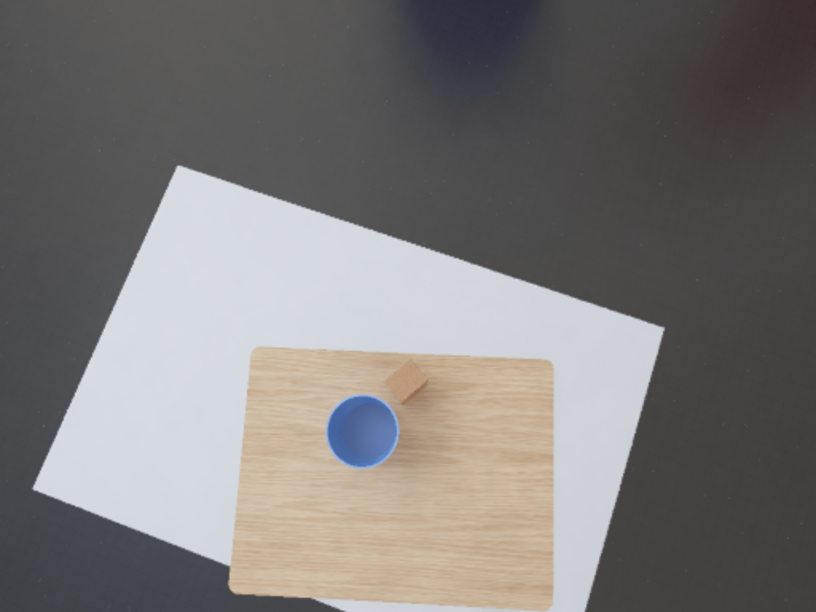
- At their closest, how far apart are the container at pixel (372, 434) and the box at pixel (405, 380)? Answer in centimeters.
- About 1.6 cm
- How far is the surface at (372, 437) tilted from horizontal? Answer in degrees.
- About 0°
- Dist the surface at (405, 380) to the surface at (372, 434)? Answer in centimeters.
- About 15.8 cm
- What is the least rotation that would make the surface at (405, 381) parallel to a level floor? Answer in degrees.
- About 1°
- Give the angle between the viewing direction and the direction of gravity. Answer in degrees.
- About 11°
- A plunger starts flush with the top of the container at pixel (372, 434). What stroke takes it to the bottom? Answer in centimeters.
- About 12.9 cm
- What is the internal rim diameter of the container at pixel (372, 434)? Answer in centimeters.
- About 10.2 cm
